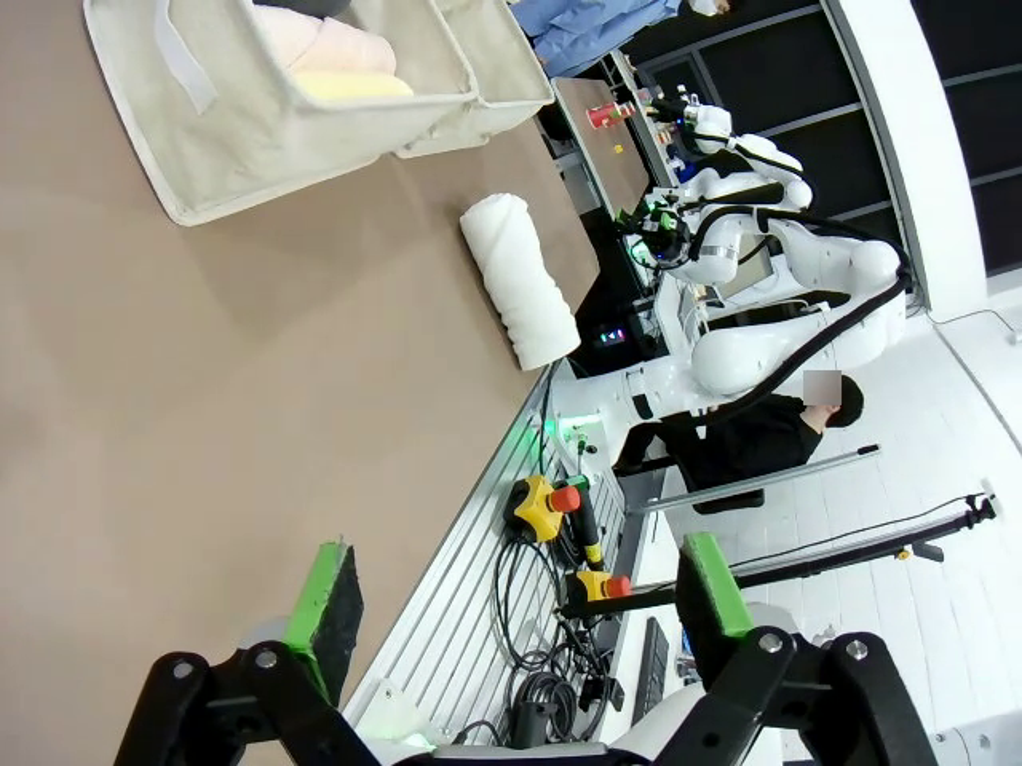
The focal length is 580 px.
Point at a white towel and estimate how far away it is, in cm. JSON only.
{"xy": [519, 280], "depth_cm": 65.7}
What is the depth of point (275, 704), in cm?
8.3
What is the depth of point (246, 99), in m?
0.273
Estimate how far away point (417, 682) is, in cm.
59.3
